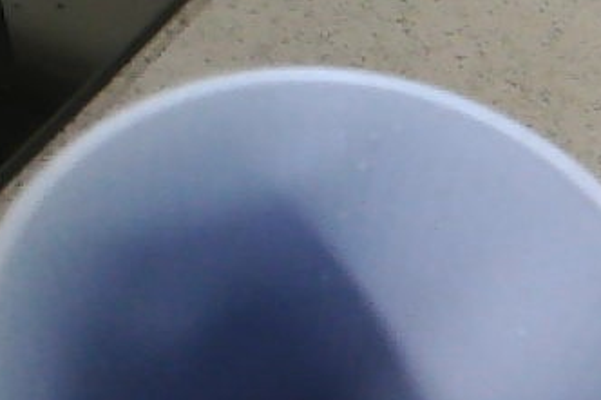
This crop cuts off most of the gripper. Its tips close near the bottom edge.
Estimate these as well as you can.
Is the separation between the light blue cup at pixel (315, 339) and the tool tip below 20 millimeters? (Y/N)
N
